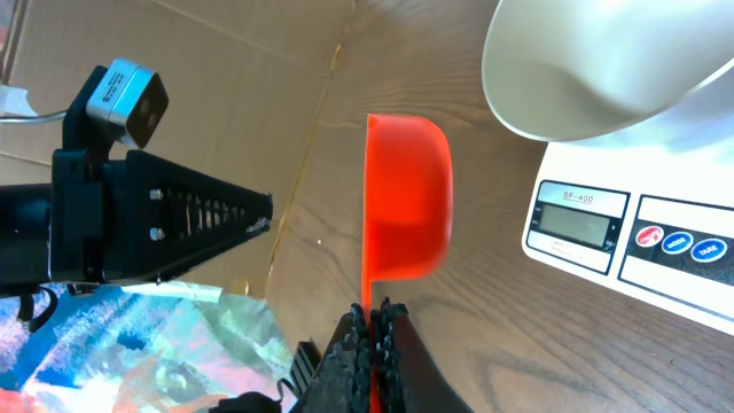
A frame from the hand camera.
1. Am I right that the red plastic measuring scoop is wider than 0.4 inches?
(1) No (2) Yes
2
2. How far from the camera would you say the white scale is?
(1) 19.6 inches (2) 92.4 inches (3) 42.6 inches (4) 9.0 inches
4
3. What's the camera's distance to the red plastic measuring scoop?
(1) 3.7 inches (2) 7.4 inches
1
4. Estimate the physical length of the red plastic measuring scoop from the picture.
(1) 2.7 inches (2) 1.1 inches (3) 1.7 inches (4) 4.3 inches
3
